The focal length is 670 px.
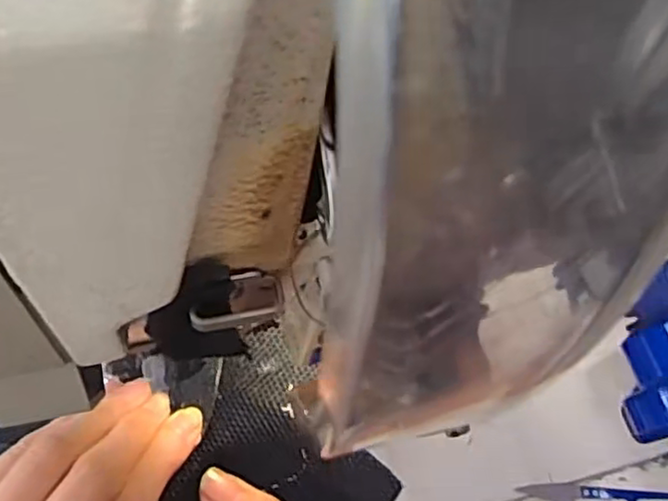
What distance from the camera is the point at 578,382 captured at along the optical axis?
1.605 ft

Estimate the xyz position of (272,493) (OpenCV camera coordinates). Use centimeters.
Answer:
(-2.4, 9.3, 25.5)

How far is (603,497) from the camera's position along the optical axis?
45.2 centimetres

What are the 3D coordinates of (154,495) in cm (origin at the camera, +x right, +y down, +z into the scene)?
(-6.1, 8.3, 22.3)

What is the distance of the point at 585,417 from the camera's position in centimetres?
48.4

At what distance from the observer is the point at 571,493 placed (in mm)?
451

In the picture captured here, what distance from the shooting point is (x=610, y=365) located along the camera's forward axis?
49.0 cm

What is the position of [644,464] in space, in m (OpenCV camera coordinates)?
(0.207, 0.145, 0.470)

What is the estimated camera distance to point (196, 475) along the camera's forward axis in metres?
0.25

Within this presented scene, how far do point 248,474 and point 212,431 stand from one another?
0.02 meters

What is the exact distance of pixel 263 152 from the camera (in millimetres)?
97

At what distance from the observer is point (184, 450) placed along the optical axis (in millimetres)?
240

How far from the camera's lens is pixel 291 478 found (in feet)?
0.84
